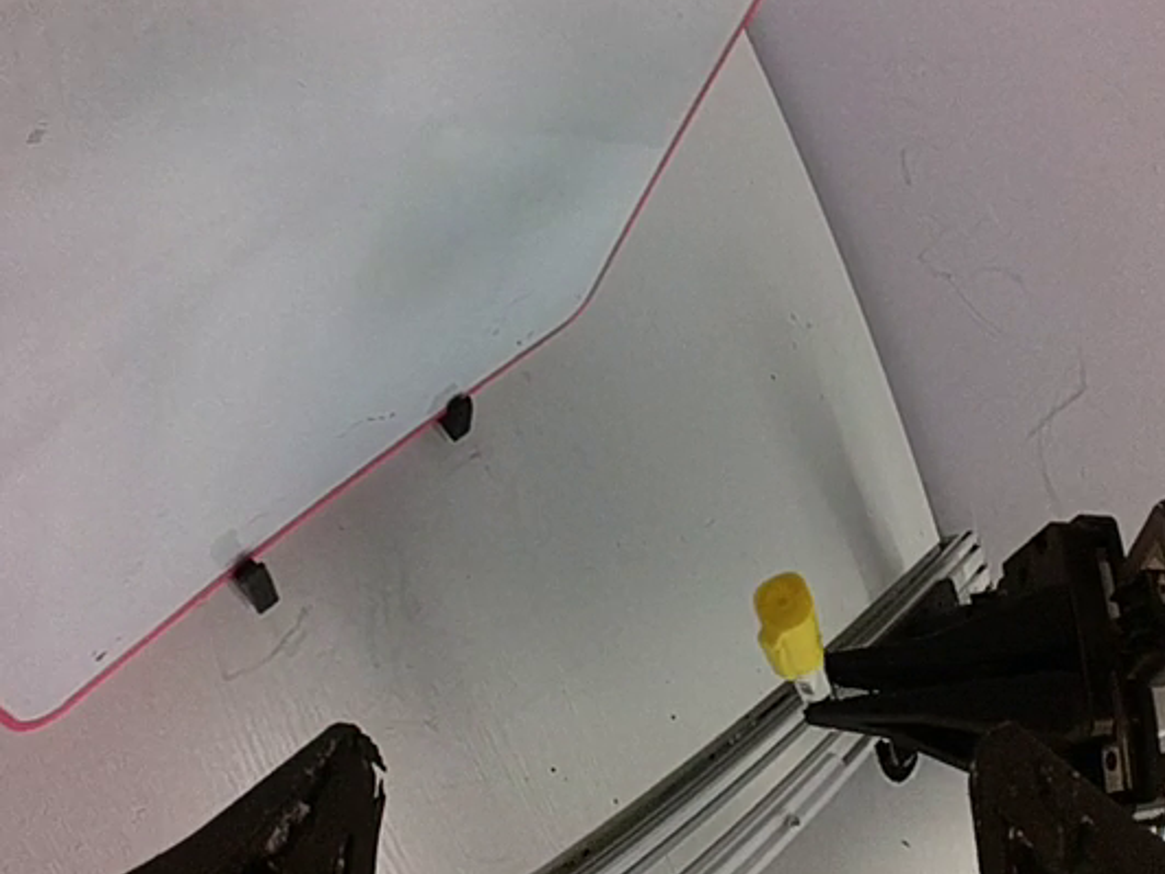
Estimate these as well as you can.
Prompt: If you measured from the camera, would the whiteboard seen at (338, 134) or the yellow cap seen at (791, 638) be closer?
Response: The whiteboard seen at (338, 134) and the yellow cap seen at (791, 638) differ in depth, and the closer of them is the yellow cap.

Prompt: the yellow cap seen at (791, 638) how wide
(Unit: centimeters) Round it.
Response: The width of the yellow cap seen at (791, 638) is 1 cm.

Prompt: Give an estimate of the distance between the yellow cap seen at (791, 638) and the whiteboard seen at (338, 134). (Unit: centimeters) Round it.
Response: The real-world distance between the yellow cap seen at (791, 638) and the whiteboard seen at (338, 134) is approximately 17 cm.

